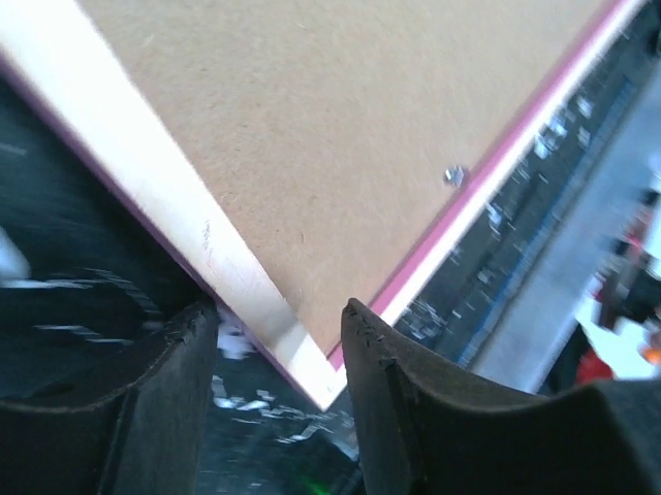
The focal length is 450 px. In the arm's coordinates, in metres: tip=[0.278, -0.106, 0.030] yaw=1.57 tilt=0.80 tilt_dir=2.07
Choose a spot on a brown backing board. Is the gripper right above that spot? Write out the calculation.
Brown backing board: pixel (322, 100)
Spot straight below the gripper: (268, 300)
Gap right in the picture ≈ 0.031 m
Gap up in the picture ≈ 0.060 m
Picture right, in the arm's axes = (cos(yaw), sin(yaw)) = (cos(1.57), sin(1.57)) = (0.001, 1.000)
Picture up, in the arm's axes = (-sin(yaw), cos(yaw)) = (-1.000, 0.001)
Move = gap right × picture right + gap up × picture up = 0.031 × (0.001, 1.000) + 0.060 × (-1.000, 0.001) = (-0.060, 0.031) m
Target = tip + move = (0.278, -0.106) + (-0.060, 0.031) = (0.218, -0.075) m
Length of the move = √((-0.060)² + 0.031²) = 0.068 m
Lined up (within 0.02 m)? 0.068 ≥ 0.02, so no
